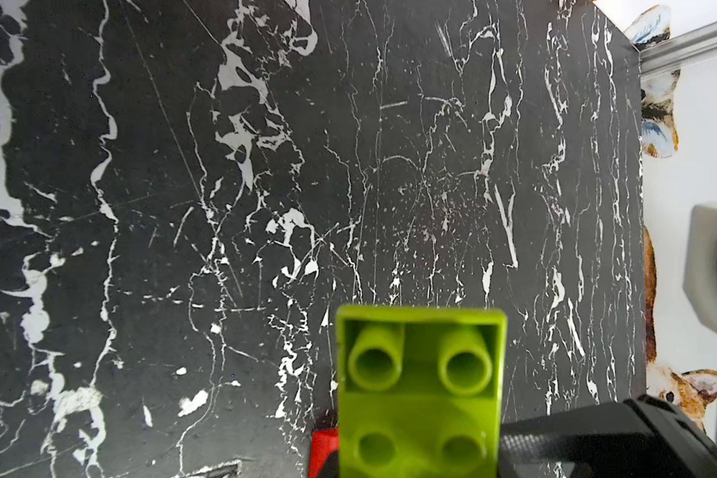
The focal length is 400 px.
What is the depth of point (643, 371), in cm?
60.8
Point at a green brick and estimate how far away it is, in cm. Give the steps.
Pixel: (418, 422)
Endpoints: (338, 426), (499, 431)
Span in the image = sqrt((499 - 338)**2 + (431 - 426)**2) = 161 px
Real span ~ 3.3 cm
Depth = focal length * real span / span in the image = 400 * 3.3 / 161 = 8.2 cm
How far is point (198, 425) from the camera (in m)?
0.21
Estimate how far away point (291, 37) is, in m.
0.25
